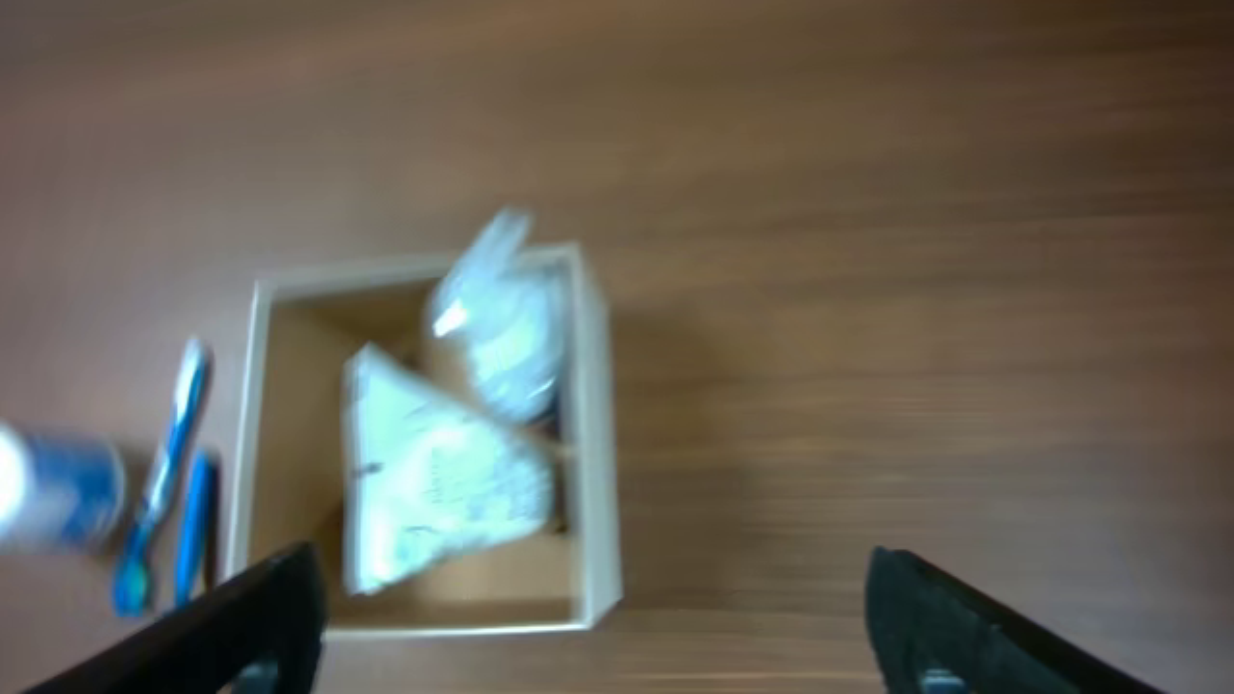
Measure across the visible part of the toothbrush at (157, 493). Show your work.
Real size ≈ 19.4 cm
Edge pixels: (124, 616), (200, 341)
Size in pixels = sqrt((200 - 124)^2 + (616 - 341)^2) = 285 px
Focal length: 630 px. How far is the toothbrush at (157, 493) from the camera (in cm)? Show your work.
Distance = focal length * real size / size in pixels = 630 * 19.4 / 285 = 42.9 cm
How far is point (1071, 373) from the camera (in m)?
0.37
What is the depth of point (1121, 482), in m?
0.35
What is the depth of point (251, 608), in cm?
7.4
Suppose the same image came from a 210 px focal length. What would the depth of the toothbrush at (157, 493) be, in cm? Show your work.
Distance = focal length * real size / size in pixels = 210 * 19.4 / 285 = 14.3 cm
